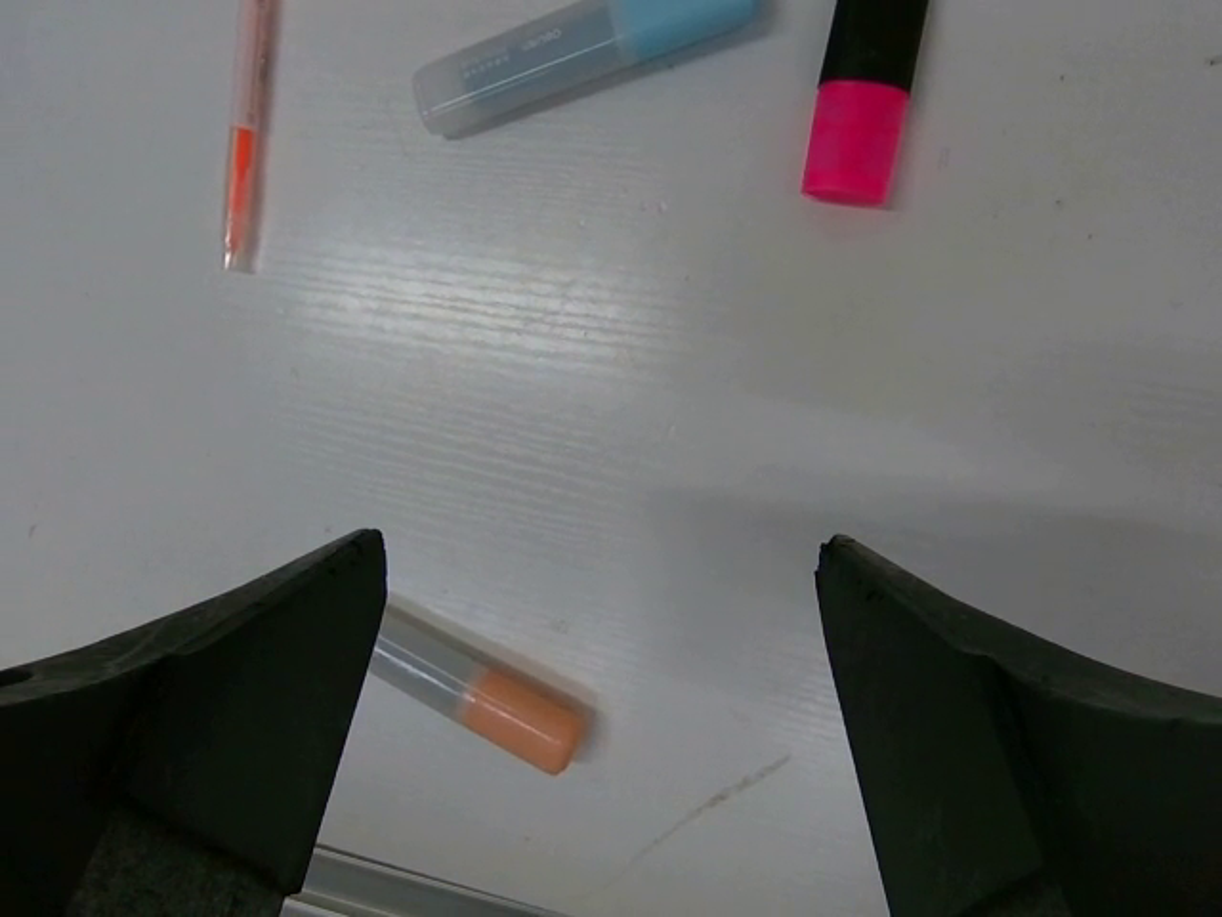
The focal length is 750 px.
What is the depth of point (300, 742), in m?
0.11
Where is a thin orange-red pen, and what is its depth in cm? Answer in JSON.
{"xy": [256, 29], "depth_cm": 27.4}
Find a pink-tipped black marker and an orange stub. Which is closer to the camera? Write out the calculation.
Pink-tipped black marker: pixel (875, 33), depth ≈ 21.9 cm
Orange stub: pixel (541, 730), depth ≈ 26.7 cm
Depths: 21.9 < 26.7
Closer: pink-tipped black marker
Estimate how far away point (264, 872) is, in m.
0.10
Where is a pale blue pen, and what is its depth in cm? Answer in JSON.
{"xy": [592, 39], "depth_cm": 23.7}
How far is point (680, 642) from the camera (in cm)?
27.0
